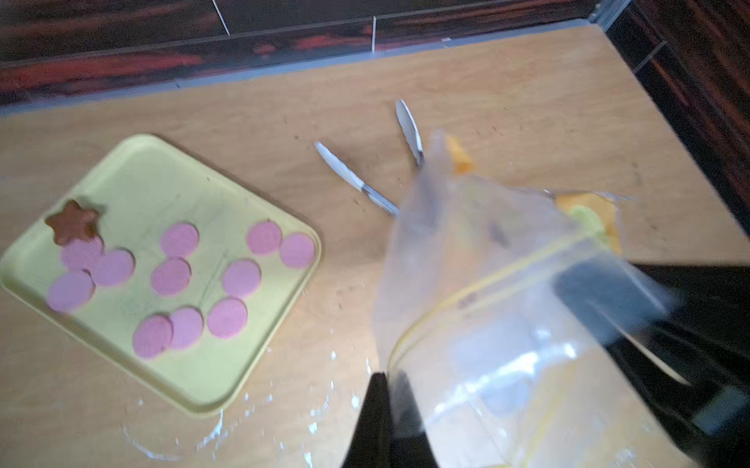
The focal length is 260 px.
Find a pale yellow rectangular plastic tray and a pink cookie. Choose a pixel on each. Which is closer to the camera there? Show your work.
Pale yellow rectangular plastic tray: pixel (149, 187), depth ≈ 34.1 cm
Pink cookie: pixel (227, 317), depth ≈ 30.2 cm
Depths: 30.2 < 34.1
Closer to the camera: pink cookie
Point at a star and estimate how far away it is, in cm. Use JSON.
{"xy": [71, 223], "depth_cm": 31.6}
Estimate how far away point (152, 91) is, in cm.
39.0
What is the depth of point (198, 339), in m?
0.294
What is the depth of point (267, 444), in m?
0.271
